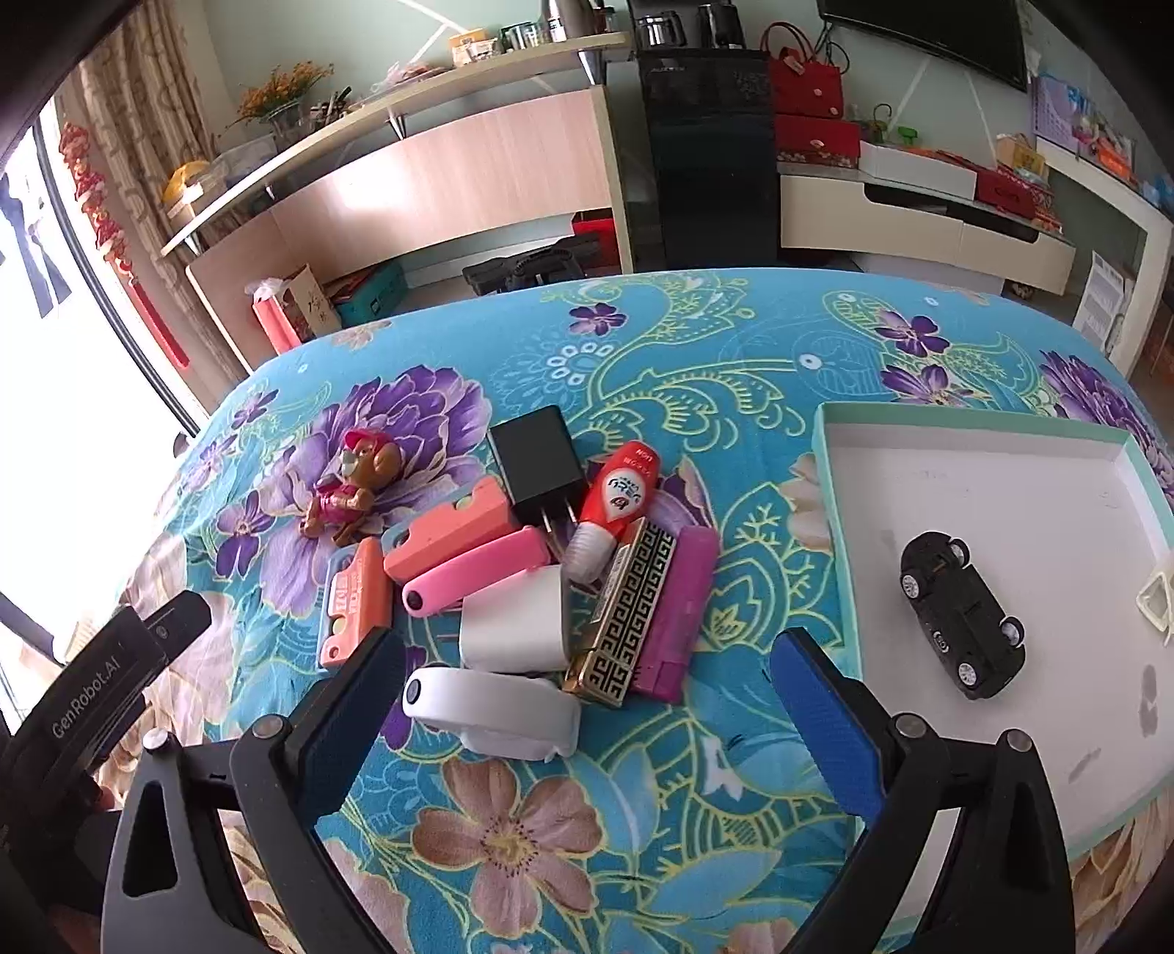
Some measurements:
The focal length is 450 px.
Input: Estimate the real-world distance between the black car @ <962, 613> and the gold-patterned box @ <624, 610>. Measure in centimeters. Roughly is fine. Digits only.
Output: 14
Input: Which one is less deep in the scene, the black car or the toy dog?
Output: black car
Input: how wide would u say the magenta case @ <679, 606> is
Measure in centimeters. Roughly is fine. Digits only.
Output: 2
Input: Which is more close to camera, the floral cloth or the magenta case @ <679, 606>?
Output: magenta case
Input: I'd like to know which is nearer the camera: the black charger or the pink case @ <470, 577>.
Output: pink case
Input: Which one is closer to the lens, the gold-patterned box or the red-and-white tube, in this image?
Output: gold-patterned box
